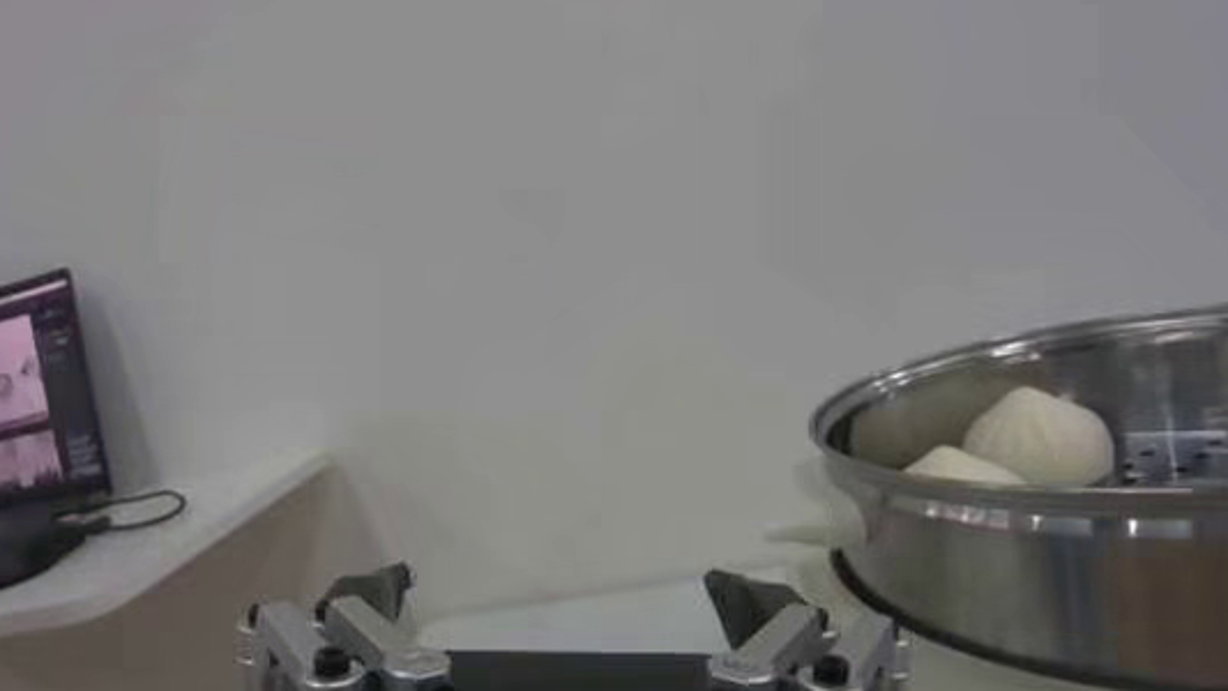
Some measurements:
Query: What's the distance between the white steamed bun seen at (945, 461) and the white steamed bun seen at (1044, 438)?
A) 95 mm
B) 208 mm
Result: A)
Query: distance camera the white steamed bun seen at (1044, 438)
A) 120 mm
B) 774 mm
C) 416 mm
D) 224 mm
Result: C)
